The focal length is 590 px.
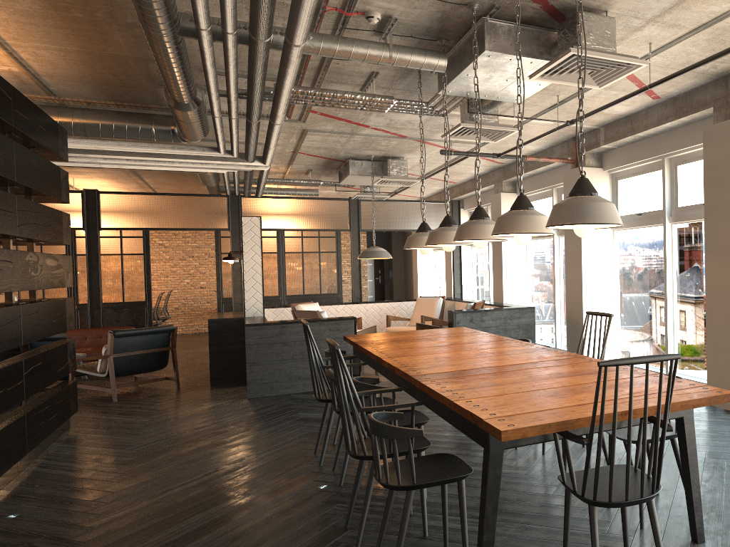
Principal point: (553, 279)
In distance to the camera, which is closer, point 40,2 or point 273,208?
point 40,2

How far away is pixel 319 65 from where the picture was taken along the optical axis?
4932mm

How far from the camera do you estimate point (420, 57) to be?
4226mm

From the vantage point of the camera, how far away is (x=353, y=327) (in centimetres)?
703

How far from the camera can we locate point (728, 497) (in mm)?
3465

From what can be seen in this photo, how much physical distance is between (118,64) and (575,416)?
16.2 feet

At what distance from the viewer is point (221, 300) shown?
11.0 m

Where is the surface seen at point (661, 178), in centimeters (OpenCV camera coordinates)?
(130, -122, 718)

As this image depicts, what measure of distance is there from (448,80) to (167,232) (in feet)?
39.5

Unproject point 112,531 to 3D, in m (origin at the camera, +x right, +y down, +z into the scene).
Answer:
(-2.38, 1.37, 3.21)

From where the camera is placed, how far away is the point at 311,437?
4.94 metres

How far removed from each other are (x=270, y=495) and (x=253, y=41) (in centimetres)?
272

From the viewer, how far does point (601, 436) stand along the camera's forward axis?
2238 millimetres

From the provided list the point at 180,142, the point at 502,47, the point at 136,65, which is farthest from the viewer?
the point at 180,142

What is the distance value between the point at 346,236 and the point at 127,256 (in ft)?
18.5

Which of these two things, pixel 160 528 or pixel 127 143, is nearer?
pixel 160 528

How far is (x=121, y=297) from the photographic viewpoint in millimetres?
10282

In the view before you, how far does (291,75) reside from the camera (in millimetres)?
3985

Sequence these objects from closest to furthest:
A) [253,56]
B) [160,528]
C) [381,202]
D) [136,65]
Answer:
[160,528]
[253,56]
[136,65]
[381,202]

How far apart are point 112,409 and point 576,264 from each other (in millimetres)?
5419

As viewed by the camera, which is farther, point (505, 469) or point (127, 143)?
point (127, 143)

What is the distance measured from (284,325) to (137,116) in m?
2.53

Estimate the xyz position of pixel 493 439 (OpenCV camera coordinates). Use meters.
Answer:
(-0.24, 0.64, 2.38)
